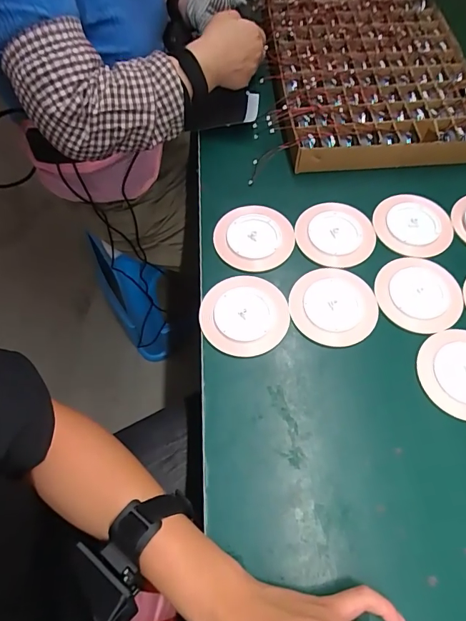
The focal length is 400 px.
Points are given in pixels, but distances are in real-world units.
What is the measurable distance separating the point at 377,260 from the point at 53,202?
1246 millimetres

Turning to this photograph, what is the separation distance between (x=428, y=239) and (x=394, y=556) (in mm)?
367

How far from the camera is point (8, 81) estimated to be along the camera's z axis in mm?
474

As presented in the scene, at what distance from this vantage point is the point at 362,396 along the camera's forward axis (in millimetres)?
414

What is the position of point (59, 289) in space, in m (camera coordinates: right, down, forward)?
(-0.557, -0.068, 1.312)

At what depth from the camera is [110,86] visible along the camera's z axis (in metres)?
0.463

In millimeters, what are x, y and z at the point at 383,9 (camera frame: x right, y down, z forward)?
(263, -523, 697)

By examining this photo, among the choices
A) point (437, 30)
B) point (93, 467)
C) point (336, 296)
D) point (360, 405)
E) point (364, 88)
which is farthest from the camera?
point (437, 30)

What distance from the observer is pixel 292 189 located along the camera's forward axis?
574mm

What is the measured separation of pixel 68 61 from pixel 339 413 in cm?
48.1

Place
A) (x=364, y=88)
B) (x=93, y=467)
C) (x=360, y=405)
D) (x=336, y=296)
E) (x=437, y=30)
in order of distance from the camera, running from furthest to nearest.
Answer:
(x=437, y=30)
(x=364, y=88)
(x=336, y=296)
(x=360, y=405)
(x=93, y=467)

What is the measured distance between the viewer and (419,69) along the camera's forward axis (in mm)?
618

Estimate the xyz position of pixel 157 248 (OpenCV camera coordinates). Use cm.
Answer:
(-14.8, -12.2, 79.7)

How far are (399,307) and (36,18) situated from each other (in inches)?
19.72

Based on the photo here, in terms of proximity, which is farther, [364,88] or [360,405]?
[364,88]

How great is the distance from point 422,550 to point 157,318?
82.3 centimetres

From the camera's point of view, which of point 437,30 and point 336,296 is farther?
point 437,30

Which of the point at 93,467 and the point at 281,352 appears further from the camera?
the point at 281,352

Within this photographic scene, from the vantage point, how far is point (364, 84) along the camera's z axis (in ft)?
1.976

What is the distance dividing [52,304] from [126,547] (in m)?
1.151

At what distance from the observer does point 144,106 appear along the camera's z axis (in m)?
0.487

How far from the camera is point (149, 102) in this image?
48.8 cm

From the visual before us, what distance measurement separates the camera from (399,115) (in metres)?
0.568
